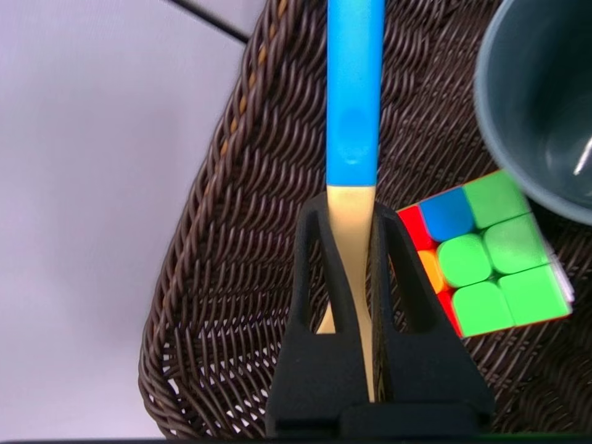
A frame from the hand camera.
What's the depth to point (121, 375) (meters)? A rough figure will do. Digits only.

0.22

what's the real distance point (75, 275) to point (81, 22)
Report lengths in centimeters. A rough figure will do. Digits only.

10

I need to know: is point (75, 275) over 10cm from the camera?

Yes

